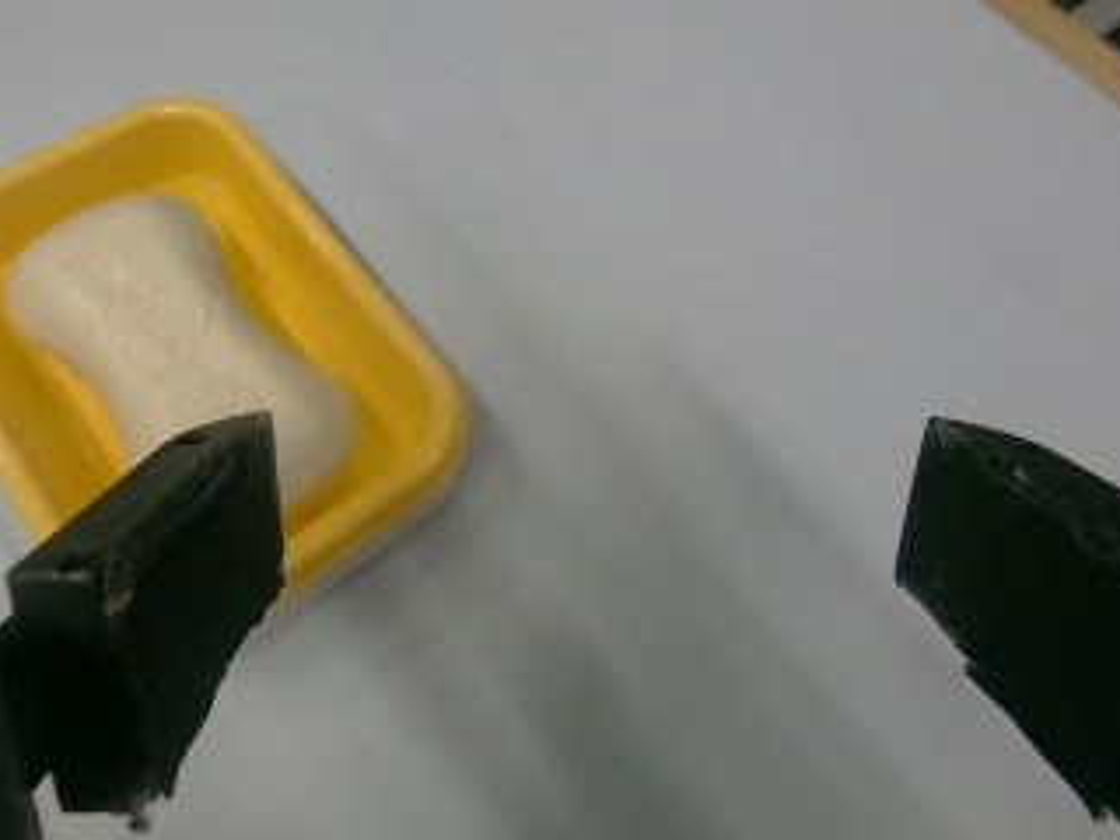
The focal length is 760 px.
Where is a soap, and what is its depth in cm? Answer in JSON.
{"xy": [166, 344], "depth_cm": 16.7}
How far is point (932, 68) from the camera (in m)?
0.291
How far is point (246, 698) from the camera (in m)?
0.180
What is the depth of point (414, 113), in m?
0.253
